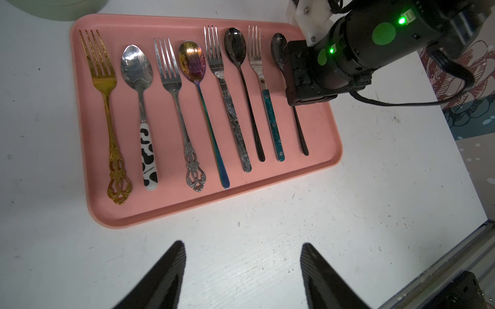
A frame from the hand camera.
**How far off is the black spoon seen at 279,42 from the hand's fingertips? In millimetres, please. Number only.**
314

**side-to-side offset of the pink tray seen at 124,30 from fingertips
In millimetres, please.**
175 left

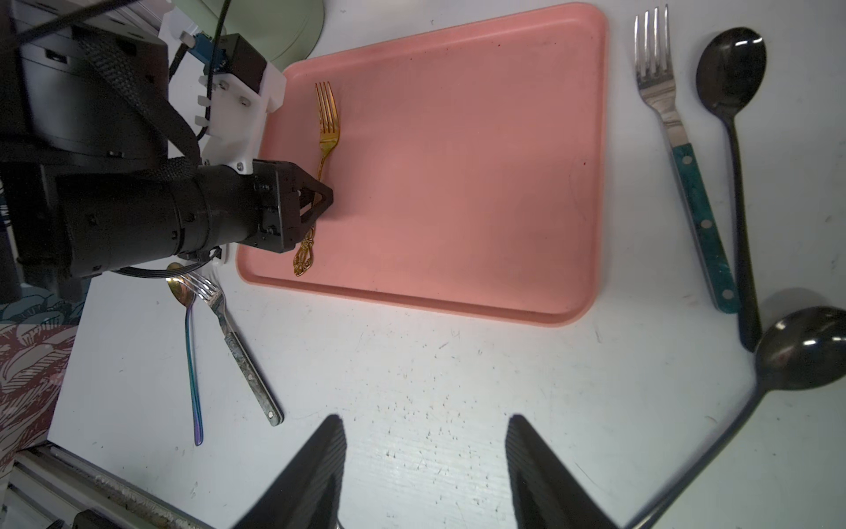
**How far off is the black spoon seen at 732,63 from the hand's fingertips? In millimetres, please. Number only.**
309

**side-to-side offset of the pink tray seen at 459,225 from fingertips
In millimetres, please.**
31 right

